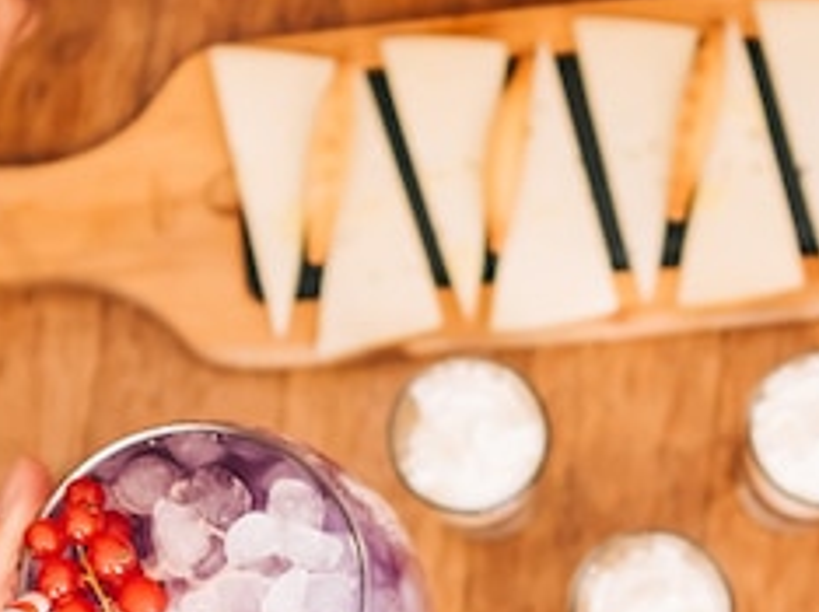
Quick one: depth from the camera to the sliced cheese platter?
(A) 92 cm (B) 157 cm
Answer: (A)
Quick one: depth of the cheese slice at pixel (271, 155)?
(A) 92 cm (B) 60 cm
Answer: (A)
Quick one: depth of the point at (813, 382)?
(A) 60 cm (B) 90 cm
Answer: (B)
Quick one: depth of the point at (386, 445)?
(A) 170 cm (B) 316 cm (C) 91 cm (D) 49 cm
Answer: (C)
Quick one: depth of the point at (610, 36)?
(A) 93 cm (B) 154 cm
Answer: (A)
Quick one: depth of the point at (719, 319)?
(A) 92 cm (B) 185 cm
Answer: (A)
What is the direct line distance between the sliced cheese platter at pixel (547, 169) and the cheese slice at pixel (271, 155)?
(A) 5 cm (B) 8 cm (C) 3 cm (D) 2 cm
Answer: (B)
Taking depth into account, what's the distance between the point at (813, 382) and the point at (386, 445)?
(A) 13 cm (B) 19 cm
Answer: (A)
